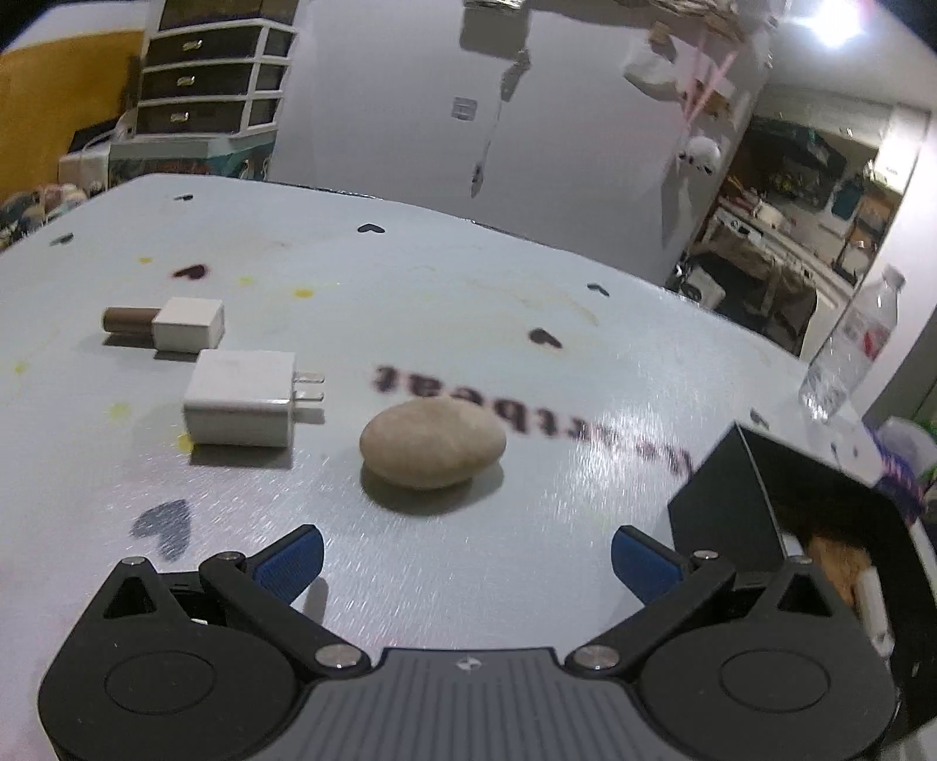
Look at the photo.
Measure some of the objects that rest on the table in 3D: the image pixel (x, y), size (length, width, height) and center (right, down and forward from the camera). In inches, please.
1. white power adapter: [245, 398]; [2.4, 1.5, 1.1]; [-3.9, 0.4, 7.3] in
2. beige stone: [440, 442]; [2.6, 1.4, 1.1]; [-0.6, 1.3, 7.6] in

